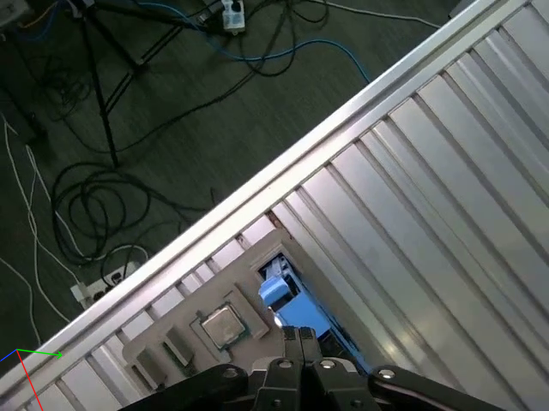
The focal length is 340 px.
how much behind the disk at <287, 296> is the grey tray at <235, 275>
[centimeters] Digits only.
15.0
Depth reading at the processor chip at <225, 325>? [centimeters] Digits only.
33.1
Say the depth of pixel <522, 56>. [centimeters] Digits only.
36.4
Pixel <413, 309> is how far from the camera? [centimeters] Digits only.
35.3
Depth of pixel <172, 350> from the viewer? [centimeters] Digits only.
32.0
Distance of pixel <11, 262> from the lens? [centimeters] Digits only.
120.8
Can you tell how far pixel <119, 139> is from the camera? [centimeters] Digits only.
120.6
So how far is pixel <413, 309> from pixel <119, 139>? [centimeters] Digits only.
116.0
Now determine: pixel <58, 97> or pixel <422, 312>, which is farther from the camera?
pixel <58, 97>
